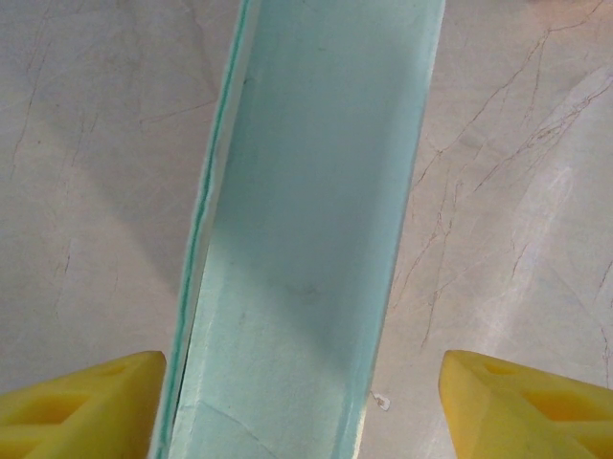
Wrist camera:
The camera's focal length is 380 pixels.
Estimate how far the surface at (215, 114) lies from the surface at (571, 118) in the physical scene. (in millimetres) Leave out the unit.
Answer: 166
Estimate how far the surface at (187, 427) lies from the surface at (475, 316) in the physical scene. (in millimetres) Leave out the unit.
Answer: 144
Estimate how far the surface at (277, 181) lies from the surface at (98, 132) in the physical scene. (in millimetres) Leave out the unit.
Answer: 155
